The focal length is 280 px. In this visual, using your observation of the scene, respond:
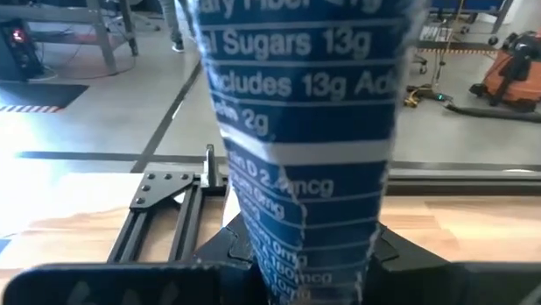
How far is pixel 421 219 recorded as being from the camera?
34.3cm

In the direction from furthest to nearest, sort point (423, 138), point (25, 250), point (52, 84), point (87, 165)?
point (52, 84) > point (423, 138) > point (87, 165) > point (25, 250)

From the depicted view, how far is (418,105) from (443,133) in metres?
0.470

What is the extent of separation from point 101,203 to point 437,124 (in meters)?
2.499

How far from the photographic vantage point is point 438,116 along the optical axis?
2394 millimetres

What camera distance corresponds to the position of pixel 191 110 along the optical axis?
218.7cm

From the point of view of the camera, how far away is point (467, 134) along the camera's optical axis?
2.176 metres

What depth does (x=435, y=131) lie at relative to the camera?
2.181 m

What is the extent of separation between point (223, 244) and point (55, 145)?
83.99 inches

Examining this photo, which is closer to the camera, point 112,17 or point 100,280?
point 100,280

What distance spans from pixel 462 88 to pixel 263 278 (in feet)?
10.987

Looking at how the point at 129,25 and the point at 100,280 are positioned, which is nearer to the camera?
the point at 100,280

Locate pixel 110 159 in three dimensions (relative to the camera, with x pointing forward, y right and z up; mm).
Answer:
(1664, -941, -44)

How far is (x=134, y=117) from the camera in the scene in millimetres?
2051

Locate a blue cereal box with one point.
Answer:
(304, 152)

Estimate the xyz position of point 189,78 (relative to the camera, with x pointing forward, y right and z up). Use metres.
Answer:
(2.690, -0.767, 0.701)

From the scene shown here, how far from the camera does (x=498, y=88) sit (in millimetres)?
2357

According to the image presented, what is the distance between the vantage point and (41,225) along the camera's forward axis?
1.005 feet
